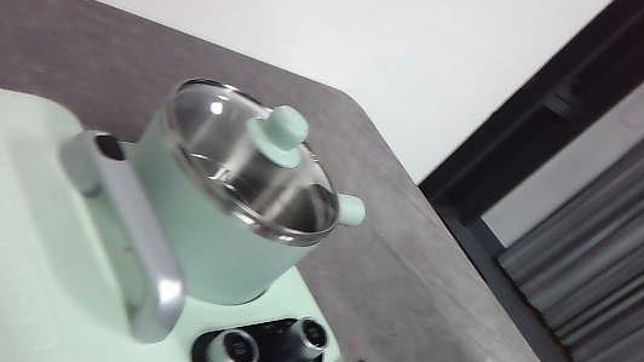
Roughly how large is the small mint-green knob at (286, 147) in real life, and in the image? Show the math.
True size: about 4.2 cm
Edges: (271, 114), (295, 166)
Size in the image = sqrt((295 - 271)^2 + (166 - 114)^2) = 57 px
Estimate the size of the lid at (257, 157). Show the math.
True size: about 15.3 cm
Edges: (174, 92), (336, 219)
Size in the image = sqrt((336 - 174)^2 + (219 - 92)^2) = 206 px
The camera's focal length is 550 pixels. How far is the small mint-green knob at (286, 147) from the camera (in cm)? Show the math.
Distance = focal length * true size / size in the image = 550 * 4.2 / 57 = 40.5 cm
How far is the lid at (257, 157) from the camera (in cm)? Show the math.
Distance = focal length * true size / size in the image = 550 * 15.3 / 206 = 40.8 cm
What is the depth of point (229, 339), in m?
0.384
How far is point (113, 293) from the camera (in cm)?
32.3
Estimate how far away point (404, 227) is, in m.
0.910
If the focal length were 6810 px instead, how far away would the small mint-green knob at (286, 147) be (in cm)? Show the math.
Distance = focal length * true size / size in the image = 6810 * 4.2 / 57 = 501.8 cm
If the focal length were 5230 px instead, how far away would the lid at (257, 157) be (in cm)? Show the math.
Distance = focal length * true size / size in the image = 5230 * 15.3 / 206 = 388.4 cm
